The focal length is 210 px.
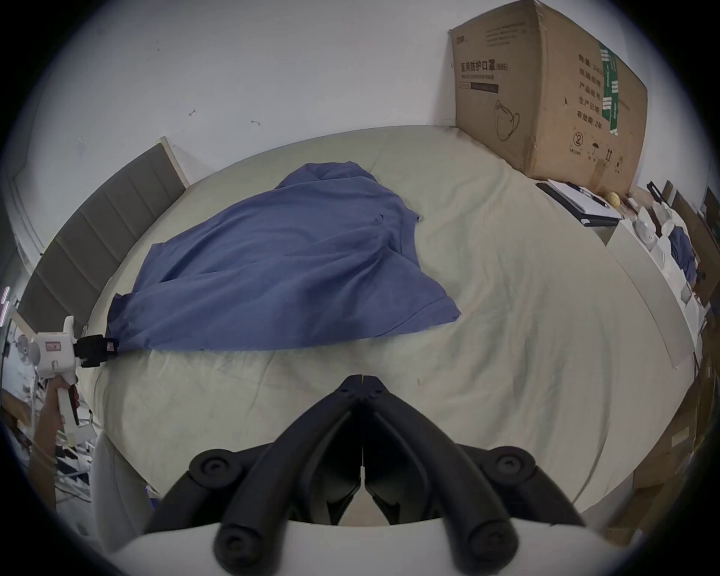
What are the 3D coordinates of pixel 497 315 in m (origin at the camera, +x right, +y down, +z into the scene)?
(0.136, 0.027, 0.182)

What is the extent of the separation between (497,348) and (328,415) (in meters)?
0.165

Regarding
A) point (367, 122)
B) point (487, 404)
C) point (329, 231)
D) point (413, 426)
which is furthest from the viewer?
point (367, 122)

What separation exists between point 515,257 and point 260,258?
342mm

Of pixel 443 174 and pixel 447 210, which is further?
pixel 443 174

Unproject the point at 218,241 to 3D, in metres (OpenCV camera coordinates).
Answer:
(-0.266, -0.088, 0.339)

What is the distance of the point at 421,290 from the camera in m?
0.210

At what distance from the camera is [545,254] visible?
217mm

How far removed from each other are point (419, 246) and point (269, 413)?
0.245 meters

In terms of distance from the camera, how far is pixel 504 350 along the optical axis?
161mm

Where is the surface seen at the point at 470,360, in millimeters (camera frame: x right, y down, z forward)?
(96, 62, 163)

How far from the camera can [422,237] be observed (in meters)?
0.263

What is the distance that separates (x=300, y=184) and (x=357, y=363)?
33.9cm

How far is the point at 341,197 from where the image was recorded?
342 millimetres

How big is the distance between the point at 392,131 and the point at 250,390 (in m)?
0.908

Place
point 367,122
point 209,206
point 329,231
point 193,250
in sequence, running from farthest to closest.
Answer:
point 367,122 > point 209,206 > point 193,250 > point 329,231

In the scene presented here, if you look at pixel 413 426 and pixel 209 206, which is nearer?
pixel 413 426

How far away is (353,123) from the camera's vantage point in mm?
773

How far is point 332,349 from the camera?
190mm

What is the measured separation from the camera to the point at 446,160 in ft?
1.397

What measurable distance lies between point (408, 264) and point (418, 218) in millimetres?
98

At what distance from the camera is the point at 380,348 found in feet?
0.603

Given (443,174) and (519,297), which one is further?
(443,174)
